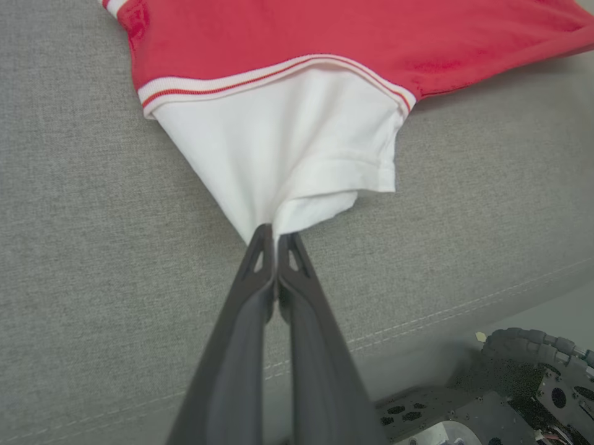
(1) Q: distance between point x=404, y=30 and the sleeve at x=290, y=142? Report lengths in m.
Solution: 0.154 m
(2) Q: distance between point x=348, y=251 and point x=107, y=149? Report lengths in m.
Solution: 0.148 m
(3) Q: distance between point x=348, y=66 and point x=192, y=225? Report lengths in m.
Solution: 0.122 m
